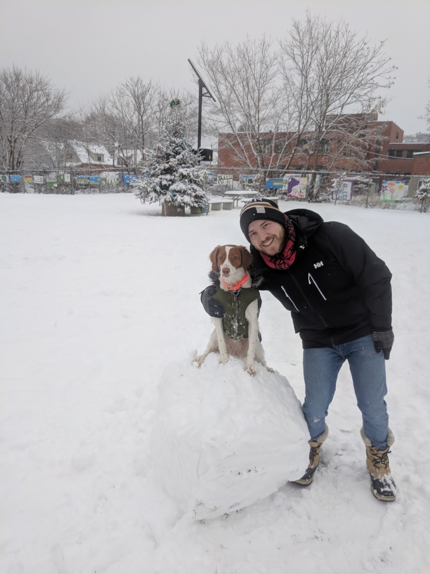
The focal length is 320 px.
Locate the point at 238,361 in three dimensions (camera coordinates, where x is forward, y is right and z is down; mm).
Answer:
(2238, 164, 524)

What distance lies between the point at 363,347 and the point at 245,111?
21.5 metres

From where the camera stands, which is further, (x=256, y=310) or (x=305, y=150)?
(x=305, y=150)

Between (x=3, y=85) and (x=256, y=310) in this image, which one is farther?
(x=3, y=85)

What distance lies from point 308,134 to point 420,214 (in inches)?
394

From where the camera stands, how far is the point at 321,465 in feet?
7.72

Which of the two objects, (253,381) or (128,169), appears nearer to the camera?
(253,381)

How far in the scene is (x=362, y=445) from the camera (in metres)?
2.52

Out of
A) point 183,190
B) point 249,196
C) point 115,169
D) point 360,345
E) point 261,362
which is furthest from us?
point 115,169

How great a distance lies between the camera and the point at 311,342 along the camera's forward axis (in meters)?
2.15

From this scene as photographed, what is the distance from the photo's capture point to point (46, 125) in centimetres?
2989

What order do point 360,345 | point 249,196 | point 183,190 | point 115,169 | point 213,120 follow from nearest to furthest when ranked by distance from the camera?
1. point 360,345
2. point 183,190
3. point 249,196
4. point 213,120
5. point 115,169

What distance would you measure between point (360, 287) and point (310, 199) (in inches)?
651

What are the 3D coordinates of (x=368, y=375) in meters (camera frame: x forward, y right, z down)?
(2.02, 0.98, 0.56)

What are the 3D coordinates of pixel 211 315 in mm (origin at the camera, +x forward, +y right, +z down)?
(2234, -22, 201)

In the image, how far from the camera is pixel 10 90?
23812mm

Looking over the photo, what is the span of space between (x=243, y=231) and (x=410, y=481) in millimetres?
2055

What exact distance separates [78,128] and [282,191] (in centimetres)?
2941

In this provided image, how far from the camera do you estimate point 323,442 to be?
2330 millimetres

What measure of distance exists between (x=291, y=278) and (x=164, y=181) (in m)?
11.9

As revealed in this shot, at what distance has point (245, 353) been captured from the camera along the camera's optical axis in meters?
2.35

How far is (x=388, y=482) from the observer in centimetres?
208

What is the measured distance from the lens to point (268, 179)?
1770 centimetres
